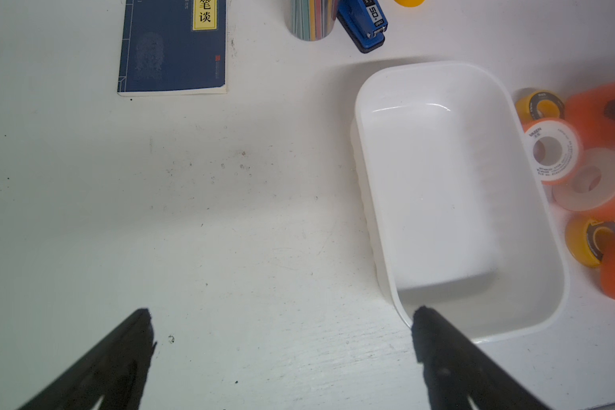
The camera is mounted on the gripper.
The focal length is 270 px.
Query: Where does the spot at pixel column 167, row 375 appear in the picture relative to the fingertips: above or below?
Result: Below
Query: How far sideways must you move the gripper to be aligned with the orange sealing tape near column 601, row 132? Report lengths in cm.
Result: Right 34.2 cm
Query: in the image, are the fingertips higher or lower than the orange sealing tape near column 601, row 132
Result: Lower
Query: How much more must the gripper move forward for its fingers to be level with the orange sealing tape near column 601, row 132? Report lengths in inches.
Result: 8.6 in
